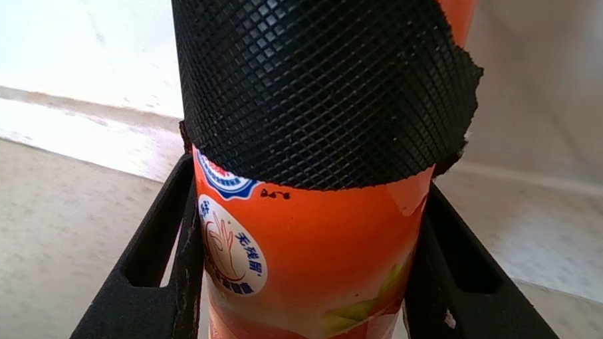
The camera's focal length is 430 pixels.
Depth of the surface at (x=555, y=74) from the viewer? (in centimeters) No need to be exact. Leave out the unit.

14

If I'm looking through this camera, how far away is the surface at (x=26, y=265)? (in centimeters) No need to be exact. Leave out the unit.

22

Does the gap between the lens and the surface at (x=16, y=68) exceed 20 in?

No.

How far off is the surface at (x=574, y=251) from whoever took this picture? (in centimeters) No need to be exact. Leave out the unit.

18

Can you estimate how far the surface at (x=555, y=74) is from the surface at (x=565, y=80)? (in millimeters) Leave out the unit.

4

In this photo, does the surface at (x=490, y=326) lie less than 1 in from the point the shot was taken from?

No.

